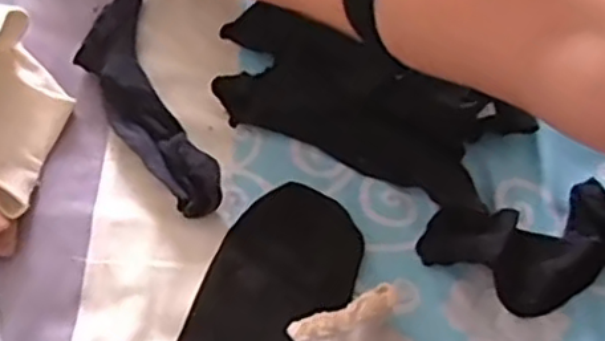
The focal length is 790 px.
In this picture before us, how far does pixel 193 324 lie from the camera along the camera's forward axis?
1.488ft

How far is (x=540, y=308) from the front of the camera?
45.7 centimetres

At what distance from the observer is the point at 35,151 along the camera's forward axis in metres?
0.49

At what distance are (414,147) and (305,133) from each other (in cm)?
6.9

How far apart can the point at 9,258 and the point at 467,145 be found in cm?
28.8

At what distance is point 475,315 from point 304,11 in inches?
7.87

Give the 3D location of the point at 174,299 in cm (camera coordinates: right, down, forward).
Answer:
(-7.4, 7.4, 45.8)

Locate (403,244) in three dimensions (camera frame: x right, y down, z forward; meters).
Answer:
(0.060, 0.044, 0.480)

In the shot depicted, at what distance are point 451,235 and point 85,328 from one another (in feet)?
0.72

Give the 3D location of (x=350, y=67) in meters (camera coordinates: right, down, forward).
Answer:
(0.029, -0.063, 0.476)

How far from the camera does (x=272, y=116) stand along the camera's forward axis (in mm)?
503

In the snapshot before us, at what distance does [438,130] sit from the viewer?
50.2 centimetres

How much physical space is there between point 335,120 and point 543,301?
0.16 metres

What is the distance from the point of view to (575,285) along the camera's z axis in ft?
1.51

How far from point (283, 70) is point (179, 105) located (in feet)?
0.24

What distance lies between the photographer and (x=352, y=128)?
492mm

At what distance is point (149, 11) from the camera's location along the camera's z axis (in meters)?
0.54

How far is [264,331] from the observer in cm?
45.4

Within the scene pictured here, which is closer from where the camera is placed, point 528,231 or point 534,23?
point 534,23
